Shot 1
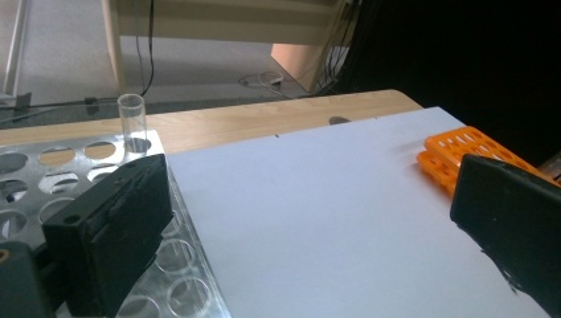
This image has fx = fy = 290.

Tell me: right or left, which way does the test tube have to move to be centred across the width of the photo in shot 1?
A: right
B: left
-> A
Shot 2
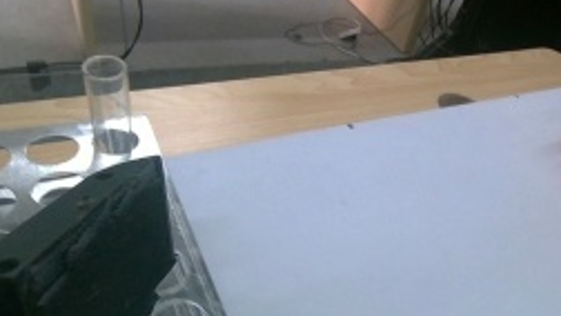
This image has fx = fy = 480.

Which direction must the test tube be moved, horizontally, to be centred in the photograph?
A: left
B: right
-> B
